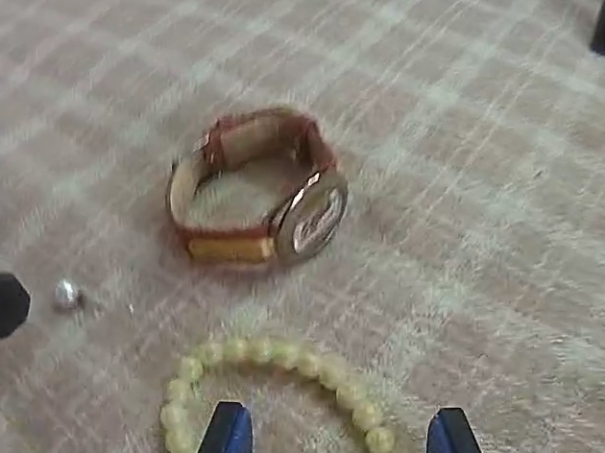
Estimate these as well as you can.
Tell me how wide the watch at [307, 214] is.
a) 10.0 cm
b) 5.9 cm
b
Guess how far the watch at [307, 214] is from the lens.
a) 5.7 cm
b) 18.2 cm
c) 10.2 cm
b
